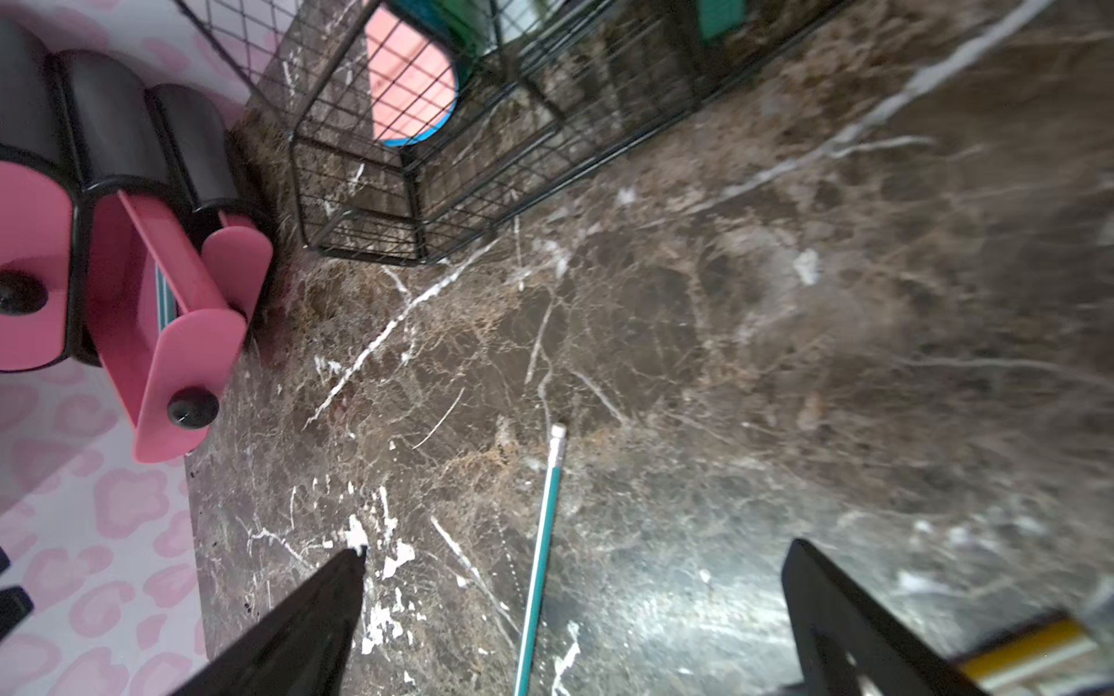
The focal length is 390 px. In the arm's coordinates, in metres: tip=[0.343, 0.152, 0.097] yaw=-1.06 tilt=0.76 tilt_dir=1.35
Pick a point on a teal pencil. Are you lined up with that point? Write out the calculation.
Teal pencil: at (559, 431)
Spot straight below the gripper: (684, 481)
Error right in the picture ≈ -0.059 m
Error up in the picture ≈ 0.015 m
Picture right, in the arm's axes = (cos(yaw), sin(yaw)) = (cos(-1.06), sin(-1.06)) = (0.489, -0.872)
Picture up, in the arm's axes = (-sin(yaw), cos(yaw)) = (0.872, 0.489)
Move = error right × picture right + error up × picture up = -0.059 × (0.489, -0.872) + 0.015 × (0.872, 0.489) = (-0.016, 0.059) m
New position = tip + move = (0.343, 0.152) + (-0.016, 0.059) = (0.327, 0.211) m
Distance to move = √((-0.016)² + 0.059²) = 0.061 m
Lined up (within 0.02 m)? 0.061 ≥ 0.02, so no
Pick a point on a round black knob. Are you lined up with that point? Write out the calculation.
Round black knob: at (195, 407)
Spot straight below the gripper: (684, 481)
Error right in the picture ≈ -0.348 m
Error up in the picture ≈ 0.011 m
Picture right, in the arm's axes = (cos(yaw), sin(yaw)) = (cos(-1.06), sin(-1.06)) = (0.489, -0.872)
Picture up, in the arm's axes = (-sin(yaw), cos(yaw)) = (0.872, 0.489)
Move = error right × picture right + error up × picture up = -0.348 × (0.489, -0.872) + 0.011 × (0.872, 0.489) = (-0.161, 0.309) m
New position = tip + move = (0.343, 0.152) + (-0.161, 0.309) = (0.182, 0.461) m
Distance to move = √((-0.161)² + 0.309²) = 0.348 m
Lined up (within 0.02 m)? 0.348 ≥ 0.02, so no
